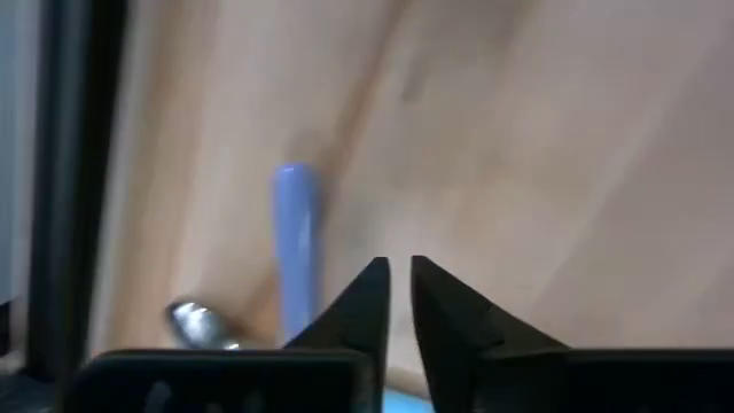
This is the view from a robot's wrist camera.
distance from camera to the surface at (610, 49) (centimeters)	10.4
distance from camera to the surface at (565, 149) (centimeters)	11.5
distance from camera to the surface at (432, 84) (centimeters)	11.6
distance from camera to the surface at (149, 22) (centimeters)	12.6
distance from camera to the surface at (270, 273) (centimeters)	14.6
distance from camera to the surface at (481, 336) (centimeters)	6.2
